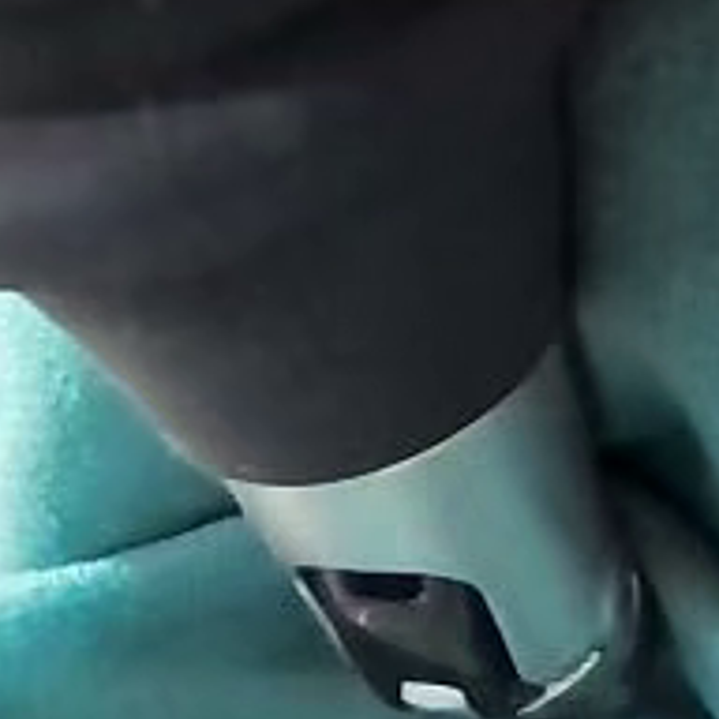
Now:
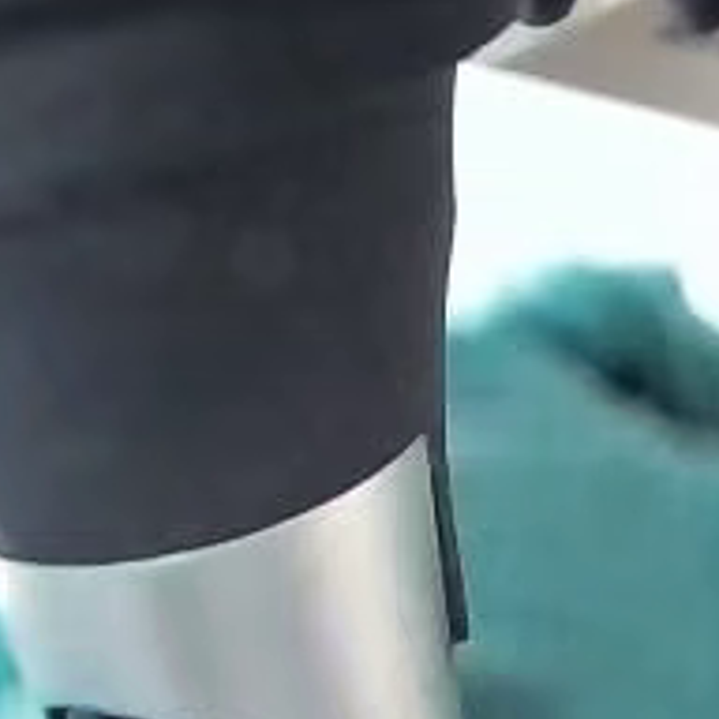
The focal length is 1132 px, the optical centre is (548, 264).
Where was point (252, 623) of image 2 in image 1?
moved
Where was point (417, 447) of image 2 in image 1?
on the gripper
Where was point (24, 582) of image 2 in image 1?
on the gripper
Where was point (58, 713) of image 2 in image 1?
on the gripper
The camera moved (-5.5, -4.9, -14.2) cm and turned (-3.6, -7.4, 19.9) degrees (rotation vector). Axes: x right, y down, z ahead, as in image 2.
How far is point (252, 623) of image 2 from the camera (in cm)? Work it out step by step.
In image 1: it moved, so can't triangulate
Estimated depth ≈ 6.5 cm
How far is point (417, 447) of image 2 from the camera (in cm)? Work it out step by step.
In image 1: it moves with the camera, so can't triangulate
Estimated depth ≈ 6.8 cm
